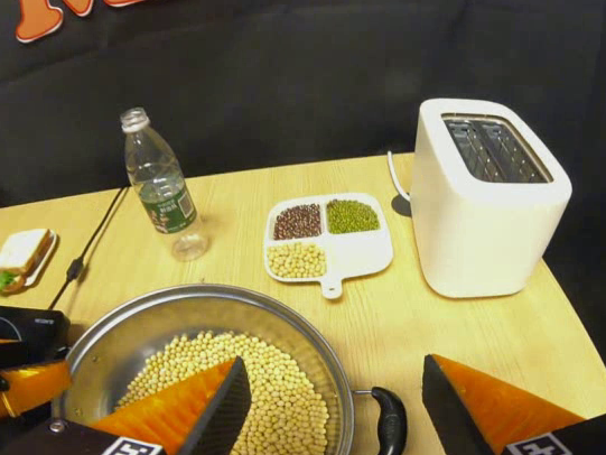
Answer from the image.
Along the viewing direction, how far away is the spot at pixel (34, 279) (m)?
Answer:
About 0.411 m
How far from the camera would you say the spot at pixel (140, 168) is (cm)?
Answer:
About 34.5 cm
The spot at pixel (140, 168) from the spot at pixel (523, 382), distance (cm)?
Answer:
About 45.0 cm
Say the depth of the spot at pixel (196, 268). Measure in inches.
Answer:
About 16.9 in
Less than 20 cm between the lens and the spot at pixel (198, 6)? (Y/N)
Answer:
N
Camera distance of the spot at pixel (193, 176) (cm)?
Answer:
About 63.1 cm
